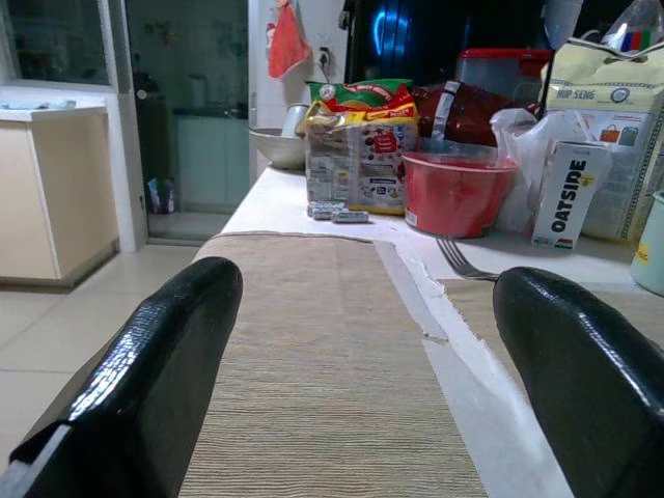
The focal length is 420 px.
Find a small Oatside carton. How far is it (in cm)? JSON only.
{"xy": [577, 165], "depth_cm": 43.3}
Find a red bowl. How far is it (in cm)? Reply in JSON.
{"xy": [454, 192], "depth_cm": 46.3}
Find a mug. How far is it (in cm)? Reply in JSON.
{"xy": [296, 109], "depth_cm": 76.0}
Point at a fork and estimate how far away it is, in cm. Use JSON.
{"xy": [462, 267], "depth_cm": 40.4}
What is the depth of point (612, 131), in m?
0.48
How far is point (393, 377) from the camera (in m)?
0.24
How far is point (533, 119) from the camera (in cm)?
49.1
